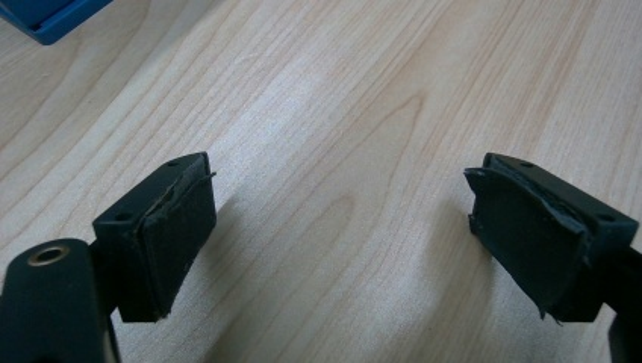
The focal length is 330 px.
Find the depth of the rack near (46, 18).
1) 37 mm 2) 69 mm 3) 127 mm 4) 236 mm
3)

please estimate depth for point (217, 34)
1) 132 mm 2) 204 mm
1)

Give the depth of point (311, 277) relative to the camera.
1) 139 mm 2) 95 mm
2)

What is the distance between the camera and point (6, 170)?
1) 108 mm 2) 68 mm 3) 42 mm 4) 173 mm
1)

